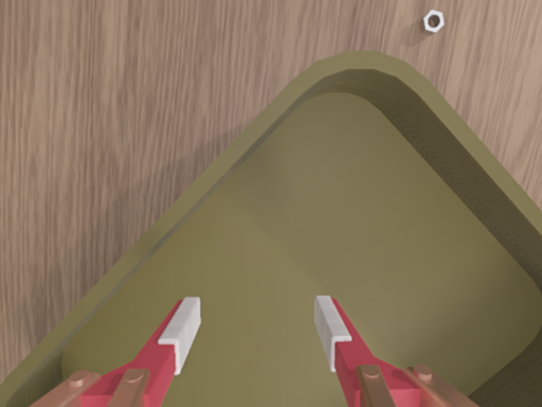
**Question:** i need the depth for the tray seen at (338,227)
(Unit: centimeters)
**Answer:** 16.3

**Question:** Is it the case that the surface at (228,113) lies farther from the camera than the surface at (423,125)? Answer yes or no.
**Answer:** yes

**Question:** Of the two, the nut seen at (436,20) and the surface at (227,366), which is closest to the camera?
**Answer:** nut seen at (436,20)

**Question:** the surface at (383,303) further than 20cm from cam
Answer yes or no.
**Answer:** no

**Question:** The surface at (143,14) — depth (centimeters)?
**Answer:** 14.9

